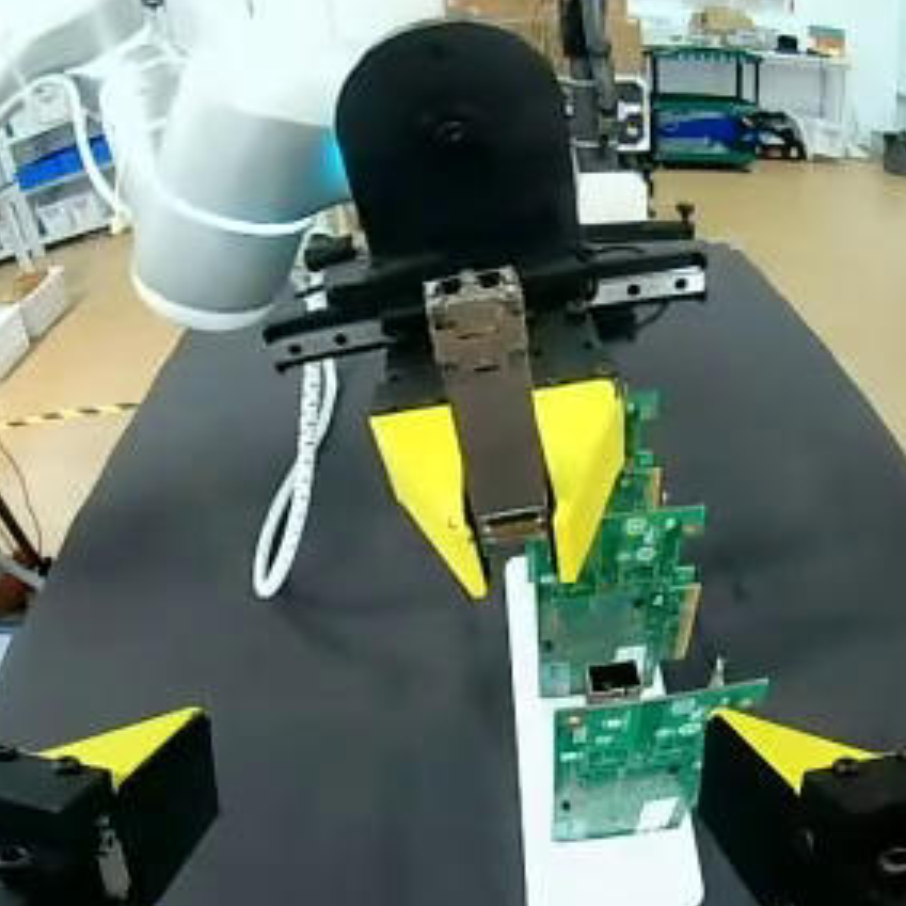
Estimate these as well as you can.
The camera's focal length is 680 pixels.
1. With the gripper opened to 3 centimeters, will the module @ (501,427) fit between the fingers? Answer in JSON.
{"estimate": true}
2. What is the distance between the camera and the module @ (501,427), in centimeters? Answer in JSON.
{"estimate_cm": 11.2}
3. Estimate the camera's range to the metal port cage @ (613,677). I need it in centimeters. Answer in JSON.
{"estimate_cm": 18.5}
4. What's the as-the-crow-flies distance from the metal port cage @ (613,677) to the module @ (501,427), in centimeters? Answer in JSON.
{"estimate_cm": 10.2}
